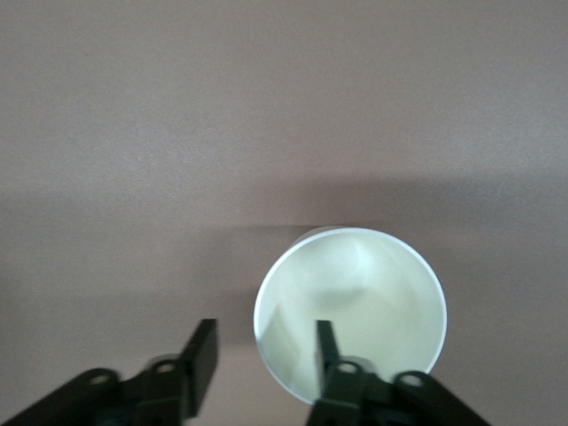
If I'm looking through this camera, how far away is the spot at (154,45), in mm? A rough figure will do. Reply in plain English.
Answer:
The distance from the camera to the spot at (154,45) is 210 millimetres.
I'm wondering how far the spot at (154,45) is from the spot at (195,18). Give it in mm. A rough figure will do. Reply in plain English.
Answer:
The spot at (195,18) and the spot at (154,45) are 29 millimetres apart.
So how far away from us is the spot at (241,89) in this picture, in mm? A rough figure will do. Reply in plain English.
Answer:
From where the picture was taken, the spot at (241,89) is about 211 millimetres away.
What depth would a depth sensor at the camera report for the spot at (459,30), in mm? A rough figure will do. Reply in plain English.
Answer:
The spot at (459,30) lies at roughly 207 millimetres from the camera.
